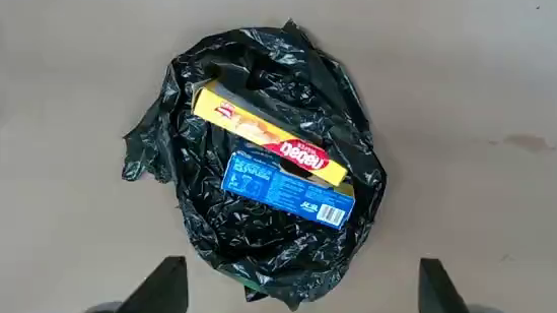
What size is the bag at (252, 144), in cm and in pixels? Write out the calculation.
True size ≈ 35.7 cm
Edge pixels: (167, 69), (362, 242)
Size in the image = √((362 - 167)² + (242 - 69)²) = 261 px
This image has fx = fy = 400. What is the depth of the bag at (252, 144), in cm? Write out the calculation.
Depth = focal length × true size / size in the image = 400 × 35.7 / 261 = 54.7 cm
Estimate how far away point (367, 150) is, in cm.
51.0
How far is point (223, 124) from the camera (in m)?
0.463
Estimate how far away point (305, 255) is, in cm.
57.7
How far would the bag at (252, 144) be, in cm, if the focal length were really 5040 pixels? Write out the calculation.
Depth = focal length × true size / size in the image = 5040 × 35.7 / 261 = 689.4 cm
